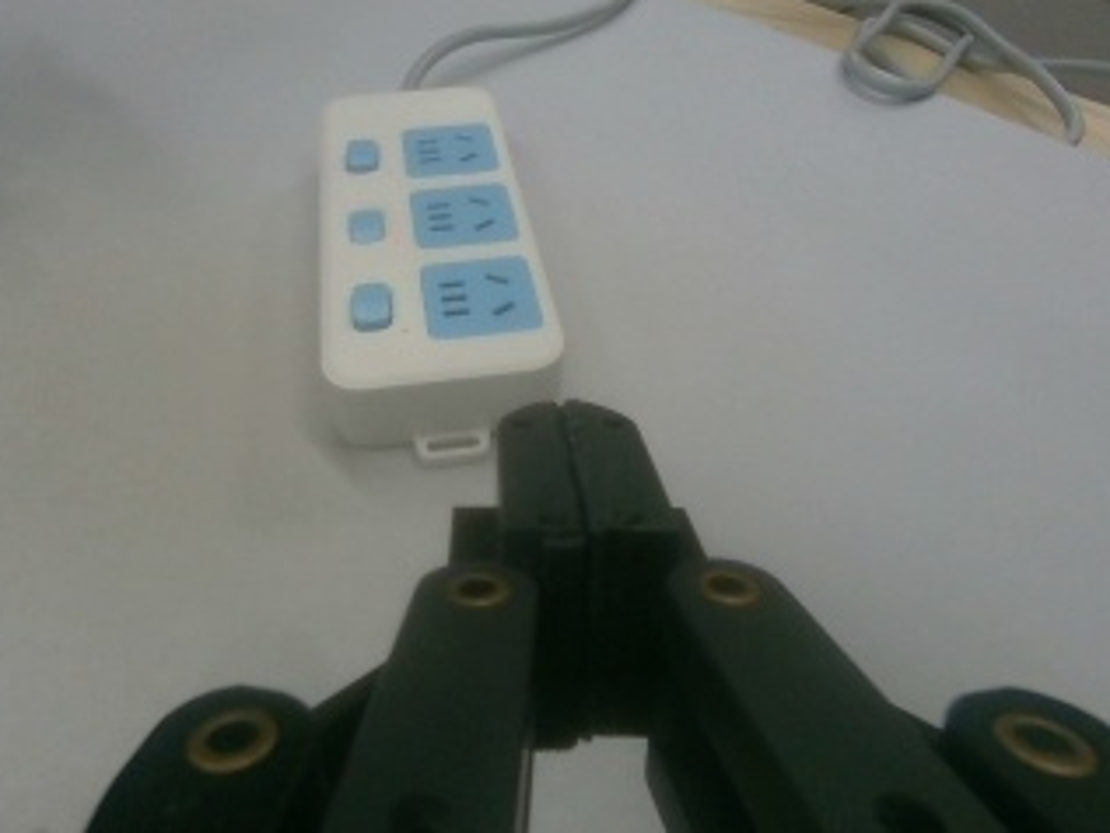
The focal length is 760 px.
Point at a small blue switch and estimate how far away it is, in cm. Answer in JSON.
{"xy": [372, 306], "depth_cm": 22.8}
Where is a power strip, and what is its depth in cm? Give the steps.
Pixel: (439, 327)
Opposite edges: (325, 277), (545, 272)
Size in the image = sqrt((545 - 325)**2 + (277 - 272)**2) = 220 px
Physical size ~ 7.0 cm
Depth = focal length * physical size / size in the image = 760 * 7.0 / 220 = 24.2 cm
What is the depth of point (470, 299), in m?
0.23
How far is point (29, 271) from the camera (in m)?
0.29
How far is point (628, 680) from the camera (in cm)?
8.0
